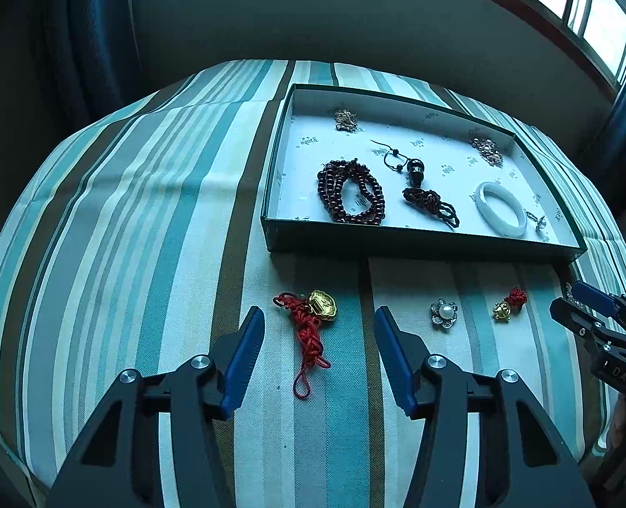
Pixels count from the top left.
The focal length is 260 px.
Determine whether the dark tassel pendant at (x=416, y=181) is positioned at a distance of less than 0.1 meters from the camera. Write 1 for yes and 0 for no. 0
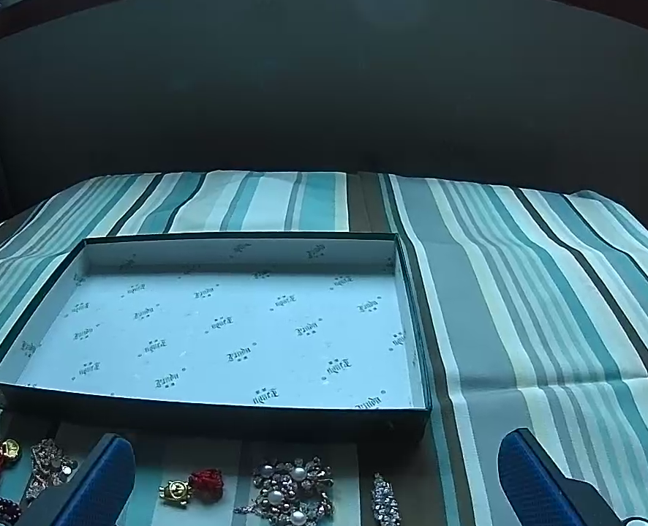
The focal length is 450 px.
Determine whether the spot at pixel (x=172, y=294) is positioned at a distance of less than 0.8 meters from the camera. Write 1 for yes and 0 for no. 1
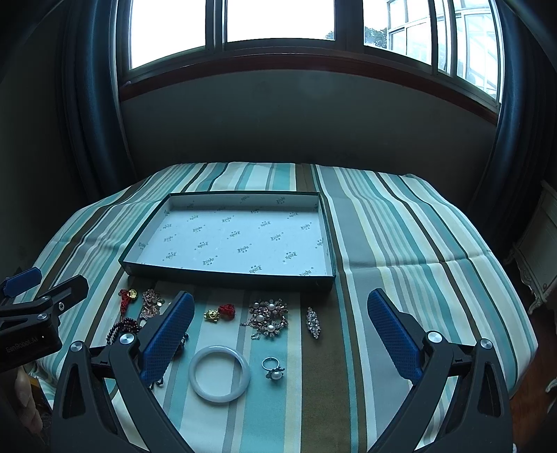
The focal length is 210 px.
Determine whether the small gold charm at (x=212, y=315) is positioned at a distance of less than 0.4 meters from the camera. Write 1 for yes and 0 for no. 1
